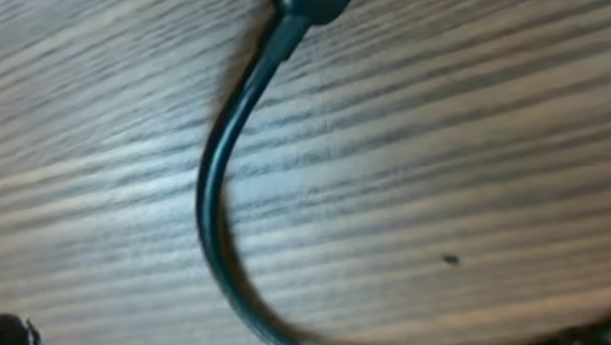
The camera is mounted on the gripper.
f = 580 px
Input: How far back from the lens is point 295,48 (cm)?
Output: 11.6cm
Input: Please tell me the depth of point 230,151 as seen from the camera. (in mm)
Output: 128mm
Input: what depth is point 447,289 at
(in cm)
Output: 16.2cm
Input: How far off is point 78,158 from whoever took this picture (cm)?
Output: 13.4cm
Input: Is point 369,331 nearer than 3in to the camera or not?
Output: no
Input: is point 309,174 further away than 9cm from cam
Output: yes
